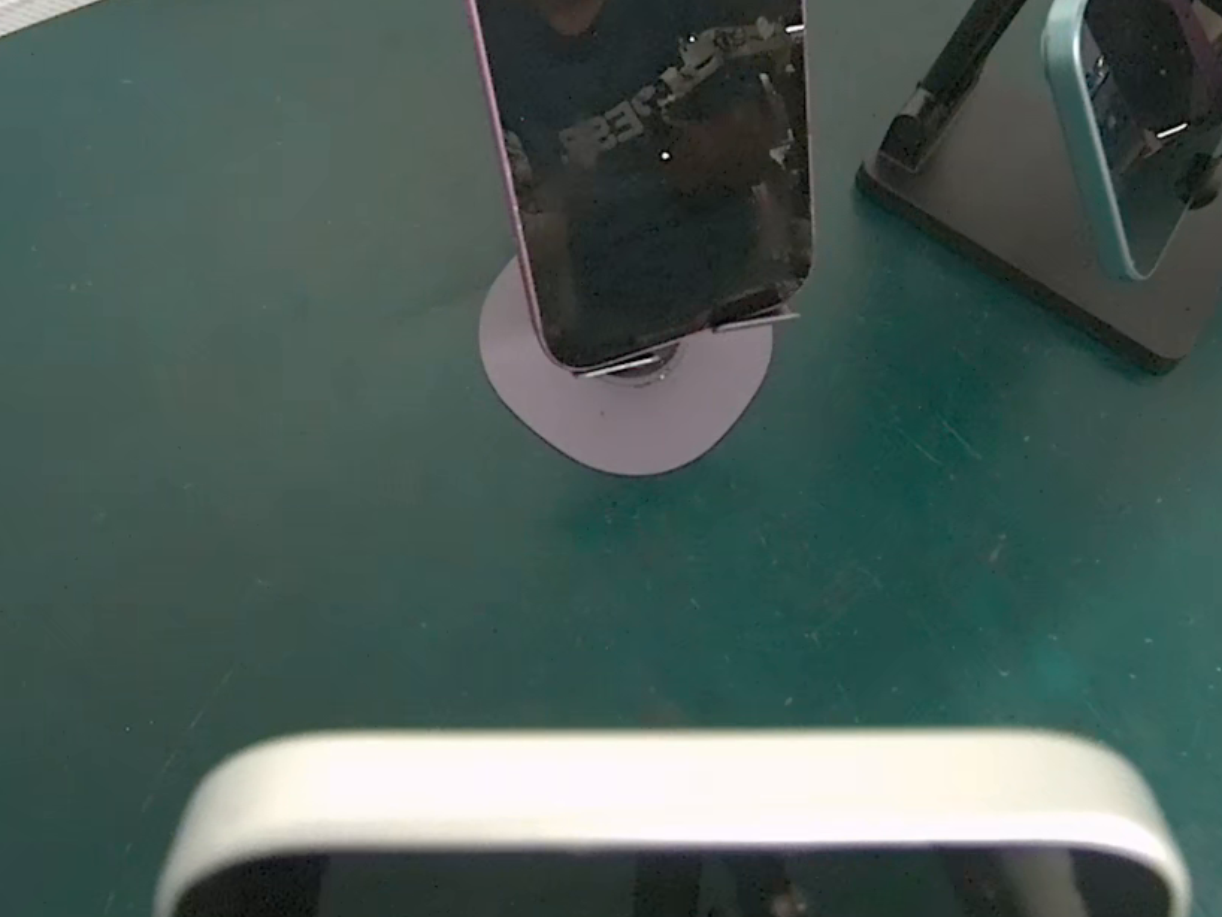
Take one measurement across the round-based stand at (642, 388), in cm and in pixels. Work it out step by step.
Real size: about 7.8 cm
Opposite edges: (480, 348), (741, 413)
Size in pixels = sqrt((741 - 480)^2 + (413 - 348)^2) = 269 px
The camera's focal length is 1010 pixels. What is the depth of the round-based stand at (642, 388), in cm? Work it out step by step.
Depth = focal length * real size / size in pixels = 1010 * 7.8 / 269 = 29.3 cm
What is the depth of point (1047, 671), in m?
0.265
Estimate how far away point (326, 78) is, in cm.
34.3
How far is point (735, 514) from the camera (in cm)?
27.9
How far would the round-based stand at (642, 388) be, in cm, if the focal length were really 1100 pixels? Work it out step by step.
Depth = focal length * real size / size in pixels = 1100 * 7.8 / 269 = 31.9 cm
